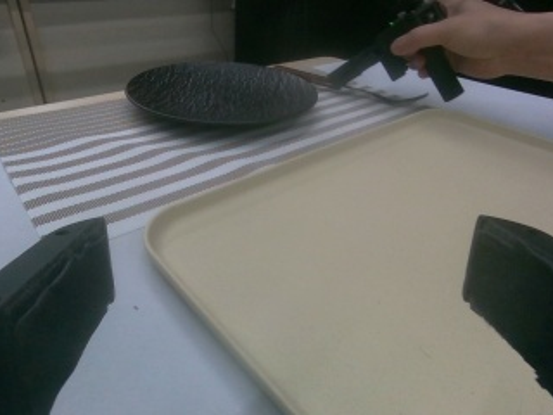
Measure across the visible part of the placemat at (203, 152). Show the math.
Actual size: about 35.9 cm
Edges: (14, 185), (387, 122)
Size in pixels = sqrt((387 - 14)^2 + (185 - 122)^2) = 378 px
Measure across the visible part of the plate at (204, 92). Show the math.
Actual size: about 20.3 cm
Edges: (127, 93), (317, 93)
Size in pixels = 317 - 127 = 190 px
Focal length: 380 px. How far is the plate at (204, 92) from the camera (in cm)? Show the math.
Distance from the camera = focal length * actual size / size in pixels = 380 * 20.3 / 190 = 40.6 cm
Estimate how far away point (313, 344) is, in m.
0.170
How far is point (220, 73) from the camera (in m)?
0.477
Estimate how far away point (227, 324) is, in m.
0.177
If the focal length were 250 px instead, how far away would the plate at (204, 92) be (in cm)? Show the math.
Distance from the camera = focal length * actual size / size in pixels = 250 * 20.3 / 190 = 26.7 cm
